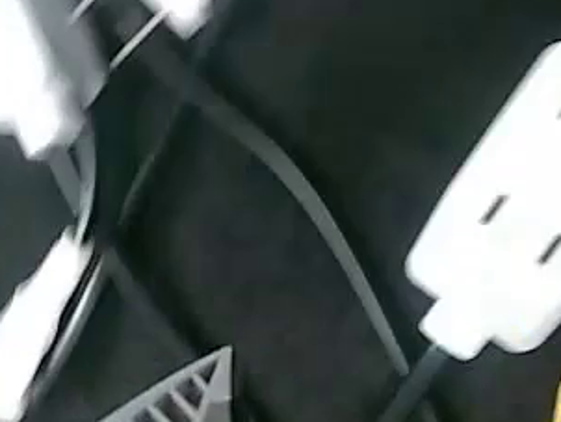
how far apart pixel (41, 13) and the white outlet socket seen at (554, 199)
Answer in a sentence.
It's about 0.114 m.

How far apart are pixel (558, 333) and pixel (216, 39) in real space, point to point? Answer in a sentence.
My estimate is 0.098 m.

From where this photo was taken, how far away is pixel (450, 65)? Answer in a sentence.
I'd say 0.176 m.

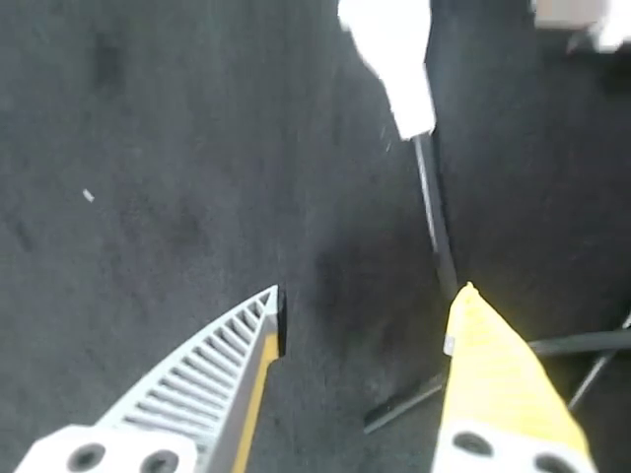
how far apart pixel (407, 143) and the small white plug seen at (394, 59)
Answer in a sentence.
It's about 0.024 m.

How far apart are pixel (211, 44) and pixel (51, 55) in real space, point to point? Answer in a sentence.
My estimate is 0.057 m.

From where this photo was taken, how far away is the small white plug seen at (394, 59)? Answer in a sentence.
I'd say 0.130 m.

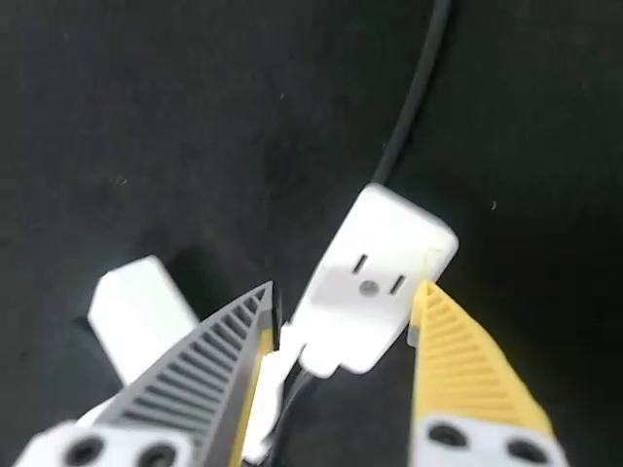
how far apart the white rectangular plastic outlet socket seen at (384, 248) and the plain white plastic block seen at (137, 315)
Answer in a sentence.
It's about 0.091 m.

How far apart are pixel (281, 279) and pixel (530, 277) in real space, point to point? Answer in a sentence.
My estimate is 0.081 m.

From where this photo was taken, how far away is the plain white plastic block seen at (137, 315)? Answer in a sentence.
I'd say 0.157 m.

